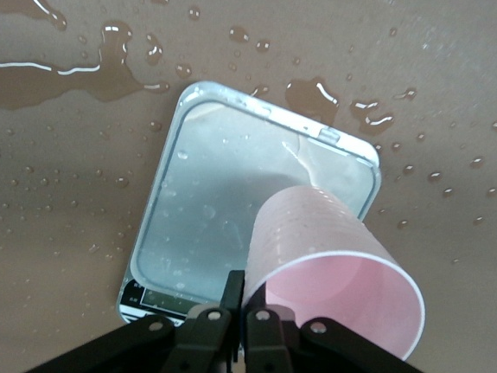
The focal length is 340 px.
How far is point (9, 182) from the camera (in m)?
0.245
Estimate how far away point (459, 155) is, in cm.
26.5
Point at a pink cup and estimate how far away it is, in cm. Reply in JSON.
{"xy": [334, 268], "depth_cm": 19.8}
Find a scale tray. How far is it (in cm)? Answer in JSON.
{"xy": [222, 190], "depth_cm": 21.8}
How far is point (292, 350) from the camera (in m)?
0.107
